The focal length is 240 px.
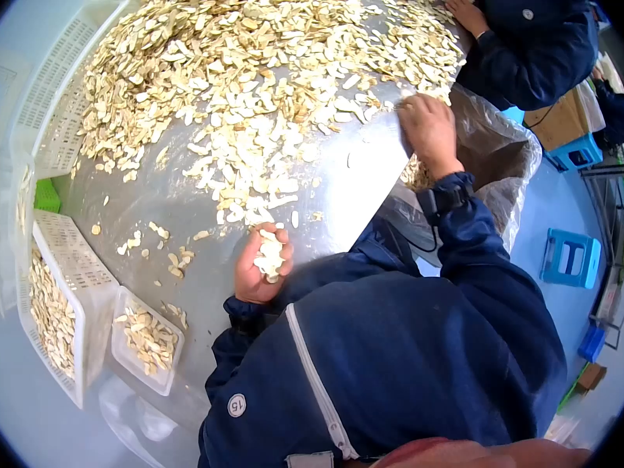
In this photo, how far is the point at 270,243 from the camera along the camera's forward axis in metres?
0.38

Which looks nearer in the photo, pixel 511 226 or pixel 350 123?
pixel 350 123

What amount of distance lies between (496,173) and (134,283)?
1.21m

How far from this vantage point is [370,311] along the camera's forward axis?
0.22m

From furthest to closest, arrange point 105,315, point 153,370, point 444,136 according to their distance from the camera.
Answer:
point 153,370, point 105,315, point 444,136

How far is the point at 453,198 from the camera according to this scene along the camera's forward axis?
0.35 metres

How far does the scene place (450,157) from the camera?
0.35 metres

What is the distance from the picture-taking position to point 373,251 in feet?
1.38

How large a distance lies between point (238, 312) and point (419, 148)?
1.393ft

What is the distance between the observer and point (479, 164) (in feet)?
2.40

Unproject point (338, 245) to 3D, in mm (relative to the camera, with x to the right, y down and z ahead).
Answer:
(47, 21, 429)

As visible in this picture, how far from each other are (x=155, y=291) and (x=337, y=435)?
0.47 meters

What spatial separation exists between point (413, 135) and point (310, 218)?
0.791ft

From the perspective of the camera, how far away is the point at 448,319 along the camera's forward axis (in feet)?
0.57

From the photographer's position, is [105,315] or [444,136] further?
[105,315]

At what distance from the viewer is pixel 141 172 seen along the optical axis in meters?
0.41

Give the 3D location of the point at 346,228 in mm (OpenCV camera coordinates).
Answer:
(61, -10, 425)

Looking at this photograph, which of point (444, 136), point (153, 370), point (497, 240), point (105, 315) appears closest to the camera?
point (497, 240)

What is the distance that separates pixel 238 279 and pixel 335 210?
8.01 inches

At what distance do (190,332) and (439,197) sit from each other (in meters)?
0.56

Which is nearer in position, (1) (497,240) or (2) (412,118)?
(1) (497,240)

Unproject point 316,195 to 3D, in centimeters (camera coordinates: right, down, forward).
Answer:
(0.9, -6.8, 41.9)

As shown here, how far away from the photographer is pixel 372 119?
40.0 cm
